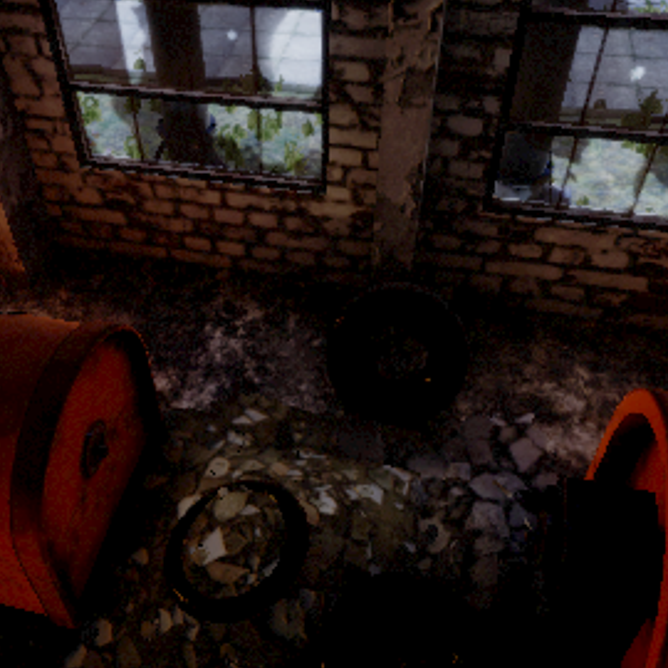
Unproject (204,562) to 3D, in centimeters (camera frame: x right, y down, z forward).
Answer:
(-110, 189, 653)

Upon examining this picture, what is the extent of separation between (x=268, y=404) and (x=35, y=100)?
416cm

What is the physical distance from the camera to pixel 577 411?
27.4 ft

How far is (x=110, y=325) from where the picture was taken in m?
6.27

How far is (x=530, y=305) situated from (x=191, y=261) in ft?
13.1

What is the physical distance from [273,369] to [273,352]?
244 millimetres

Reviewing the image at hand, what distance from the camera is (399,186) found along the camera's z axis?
24.0ft

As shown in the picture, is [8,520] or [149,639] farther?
[149,639]

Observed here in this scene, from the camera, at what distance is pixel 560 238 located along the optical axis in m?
8.44

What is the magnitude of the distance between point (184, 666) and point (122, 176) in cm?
528

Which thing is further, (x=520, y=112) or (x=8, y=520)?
(x=520, y=112)

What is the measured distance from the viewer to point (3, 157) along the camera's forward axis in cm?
826

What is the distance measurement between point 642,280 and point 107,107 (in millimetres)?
8913

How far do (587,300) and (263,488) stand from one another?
4.30 metres

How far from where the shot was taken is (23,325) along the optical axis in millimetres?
6150

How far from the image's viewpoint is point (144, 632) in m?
6.42

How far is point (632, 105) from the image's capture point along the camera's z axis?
13.1 m

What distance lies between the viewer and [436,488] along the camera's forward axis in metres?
7.61

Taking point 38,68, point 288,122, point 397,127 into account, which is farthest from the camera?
point 288,122

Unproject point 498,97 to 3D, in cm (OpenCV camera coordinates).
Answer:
(146, -217, 740)

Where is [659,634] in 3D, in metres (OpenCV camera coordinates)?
(1.86, 1.75, 4.94)

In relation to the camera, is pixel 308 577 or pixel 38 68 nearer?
pixel 308 577

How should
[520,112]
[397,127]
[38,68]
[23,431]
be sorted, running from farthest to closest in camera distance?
[520,112]
[38,68]
[397,127]
[23,431]
